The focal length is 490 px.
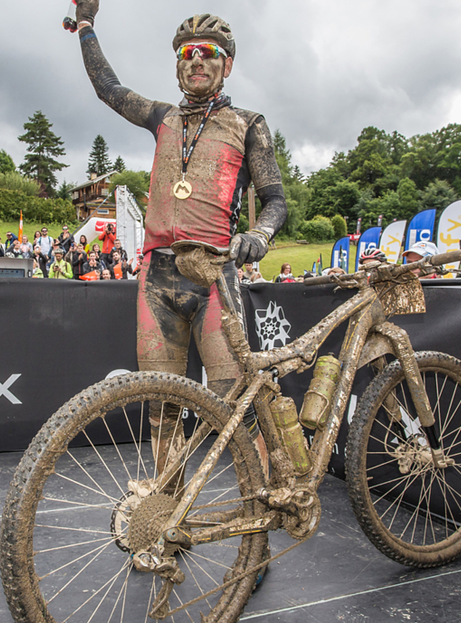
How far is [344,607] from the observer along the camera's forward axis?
211 cm

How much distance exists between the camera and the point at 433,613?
205 centimetres

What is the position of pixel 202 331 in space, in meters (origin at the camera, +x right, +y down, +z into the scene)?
(-0.13, 0.09, 2.30)

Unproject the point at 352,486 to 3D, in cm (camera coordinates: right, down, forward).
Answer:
(57, 81, 228)

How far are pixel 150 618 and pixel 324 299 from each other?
2.41 m

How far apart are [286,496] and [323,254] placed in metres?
54.5

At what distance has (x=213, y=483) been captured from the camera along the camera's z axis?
11.6ft

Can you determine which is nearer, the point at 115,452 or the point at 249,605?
the point at 249,605

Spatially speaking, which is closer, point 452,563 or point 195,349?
point 452,563

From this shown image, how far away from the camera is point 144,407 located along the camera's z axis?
14.9 feet

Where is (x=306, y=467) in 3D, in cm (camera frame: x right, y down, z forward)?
(31, 64, 202)

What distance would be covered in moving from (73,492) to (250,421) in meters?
1.83

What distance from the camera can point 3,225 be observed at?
162 ft

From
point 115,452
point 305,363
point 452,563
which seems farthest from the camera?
point 115,452

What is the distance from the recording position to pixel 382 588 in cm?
225

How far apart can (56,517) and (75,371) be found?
1.64 metres

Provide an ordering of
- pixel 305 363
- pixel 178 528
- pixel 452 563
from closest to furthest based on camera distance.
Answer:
pixel 178 528 → pixel 305 363 → pixel 452 563

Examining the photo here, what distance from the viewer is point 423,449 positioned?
2508 millimetres

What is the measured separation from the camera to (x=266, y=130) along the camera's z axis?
8.07 feet

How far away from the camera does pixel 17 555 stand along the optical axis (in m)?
1.44

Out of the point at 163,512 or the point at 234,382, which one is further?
the point at 234,382

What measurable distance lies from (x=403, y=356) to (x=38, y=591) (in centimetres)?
178

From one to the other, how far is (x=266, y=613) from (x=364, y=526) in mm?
581
